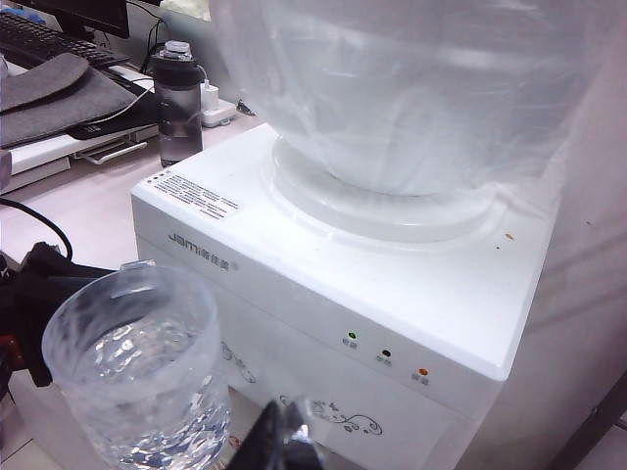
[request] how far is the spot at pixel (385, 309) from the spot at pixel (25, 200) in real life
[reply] My estimate is 59.9 cm.
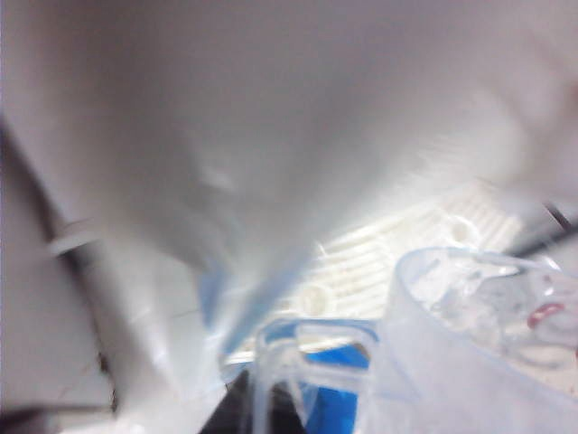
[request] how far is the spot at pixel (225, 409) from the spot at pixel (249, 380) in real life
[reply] My estimate is 0.9 cm.
